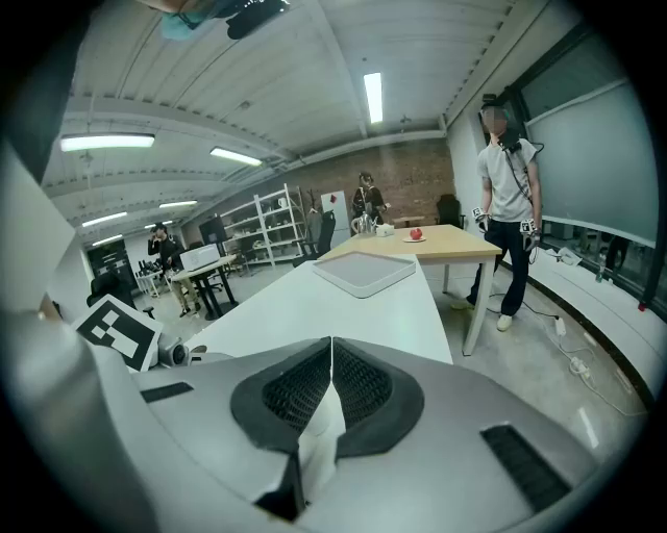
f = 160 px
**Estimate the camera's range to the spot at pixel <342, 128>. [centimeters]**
274 centimeters.

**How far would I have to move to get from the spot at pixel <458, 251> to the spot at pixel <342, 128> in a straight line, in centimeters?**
351 centimeters.

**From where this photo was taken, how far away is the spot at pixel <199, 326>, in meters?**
1.80 meters.

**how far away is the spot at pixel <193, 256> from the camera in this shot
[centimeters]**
164 centimeters.

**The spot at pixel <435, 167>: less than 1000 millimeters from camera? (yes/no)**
No.

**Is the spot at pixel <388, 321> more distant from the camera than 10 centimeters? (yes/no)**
Yes.

